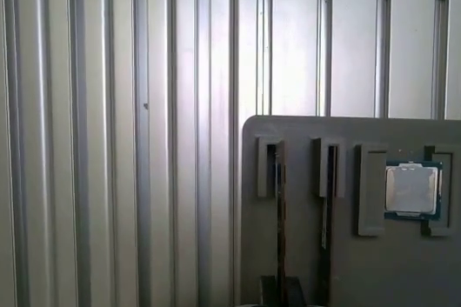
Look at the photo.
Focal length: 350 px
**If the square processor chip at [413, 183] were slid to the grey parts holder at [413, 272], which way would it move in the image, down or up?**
Down.

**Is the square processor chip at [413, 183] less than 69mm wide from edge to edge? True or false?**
True.

